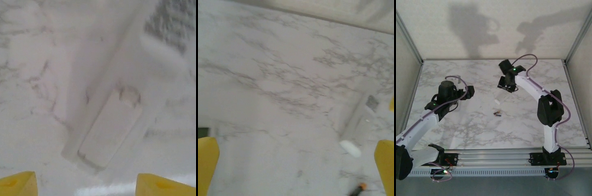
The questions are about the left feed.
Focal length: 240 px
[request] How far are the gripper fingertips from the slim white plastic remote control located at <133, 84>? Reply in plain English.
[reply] From the fingertips, the distance to the slim white plastic remote control located at <133, 84> comes to 9.0 cm.
